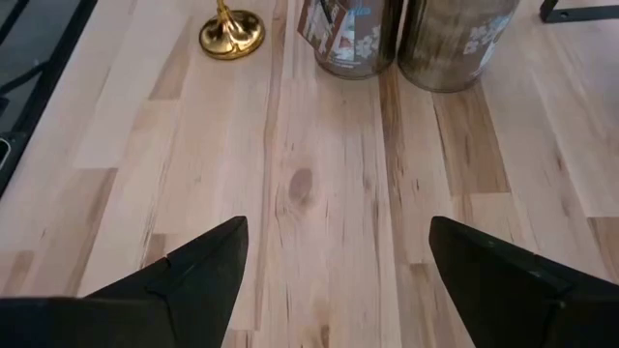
Q: What is the paper tag at <319, 22>'s position relative to the fingertips, in the tool frame in centimeters? Reply in plain English.
A: Roughly 0.9 centimeters to the left, 8.1 centimeters up and 16.1 centimeters forward.
Q: how much do we shift the wrist sideways to center the fingers on the black stand at <559, 18>
Use centimeters. Tell me briefly.
A: For the black stand at <559, 18>: 21.9 centimeters to the right.
Q: What is the remaining forward travel for the fingers to reach the black stand at <559, 18> in centimeters? Tell me briefly.
A: 23.2 centimeters from the fingertips.
Q: Up or down in my own frame, to aim at the black stand at <559, 18>? Tell me briefly.
A: In the picture, up.
